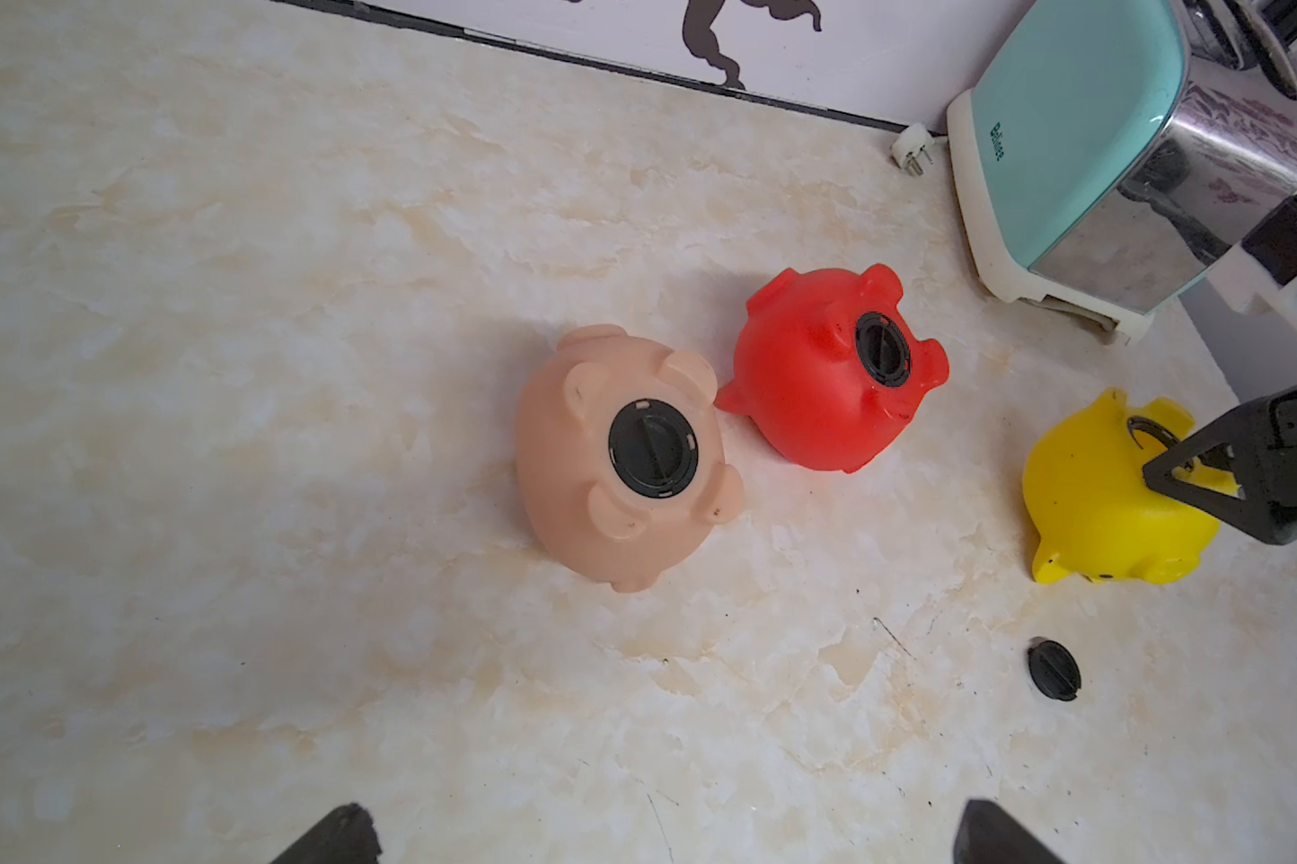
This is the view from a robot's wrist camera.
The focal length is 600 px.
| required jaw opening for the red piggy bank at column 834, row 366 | 11cm. |
